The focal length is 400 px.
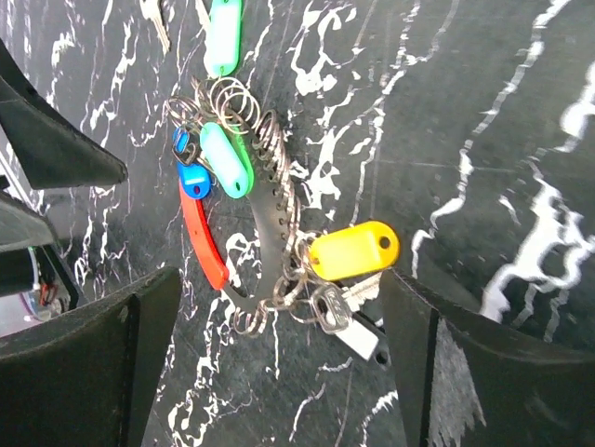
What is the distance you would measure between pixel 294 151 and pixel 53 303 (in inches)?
16.95

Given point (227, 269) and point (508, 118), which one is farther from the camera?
point (227, 269)

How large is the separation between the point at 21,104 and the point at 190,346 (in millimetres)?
198

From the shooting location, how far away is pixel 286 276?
0.227 metres

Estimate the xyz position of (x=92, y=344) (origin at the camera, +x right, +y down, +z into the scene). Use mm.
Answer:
(-42, 25, 82)

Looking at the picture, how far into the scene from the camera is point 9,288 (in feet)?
1.544

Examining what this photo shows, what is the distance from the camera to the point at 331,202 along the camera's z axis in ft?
0.663

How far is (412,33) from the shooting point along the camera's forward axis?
0.165 metres

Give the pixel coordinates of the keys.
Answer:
[353,250]

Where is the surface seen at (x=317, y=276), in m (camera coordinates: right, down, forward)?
(0.010, 0.027, 0.211)

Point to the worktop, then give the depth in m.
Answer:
(509, 122), 0.145 m

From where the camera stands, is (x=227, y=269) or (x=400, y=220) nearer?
(x=400, y=220)

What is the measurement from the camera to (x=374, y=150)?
183 mm

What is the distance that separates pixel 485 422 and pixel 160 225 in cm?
28.4

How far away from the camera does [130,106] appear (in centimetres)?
32.1

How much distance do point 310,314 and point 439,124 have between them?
0.387 feet

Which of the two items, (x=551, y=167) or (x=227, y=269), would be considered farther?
(x=227, y=269)

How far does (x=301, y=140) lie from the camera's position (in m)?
0.210

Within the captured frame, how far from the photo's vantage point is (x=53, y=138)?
261mm

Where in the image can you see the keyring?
(265, 224)
